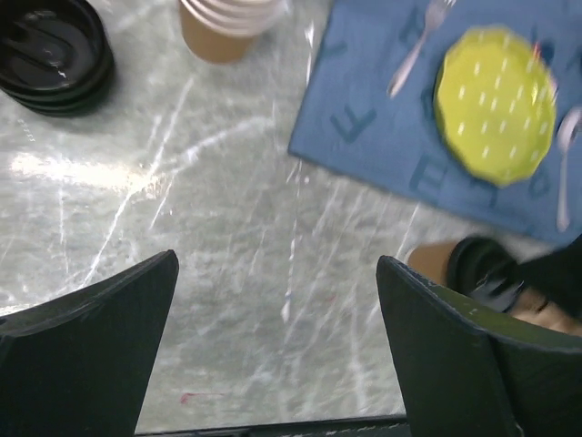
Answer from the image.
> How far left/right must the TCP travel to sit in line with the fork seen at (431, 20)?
right by 178 millimetres
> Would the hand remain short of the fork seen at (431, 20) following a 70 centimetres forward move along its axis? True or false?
false
